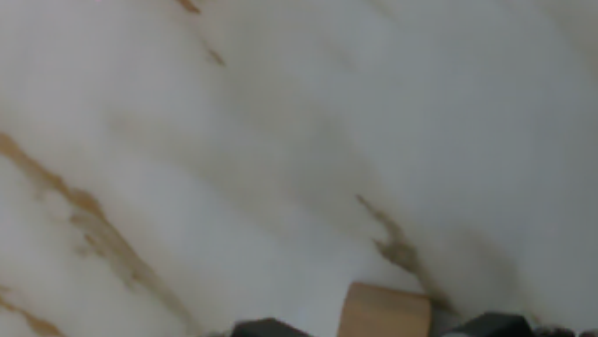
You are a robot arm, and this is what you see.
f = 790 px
Question: Say the depth of the surface at 197,325.
Answer: I'd estimate 0.314 meters.

Question: Camera distance of the surface at 260,127?
Answer: 0.305 meters, roughly.

Question: What's the spatial distance between the surface at 483,134 and the surface at 260,127?
Answer: Close to 0.085 meters.

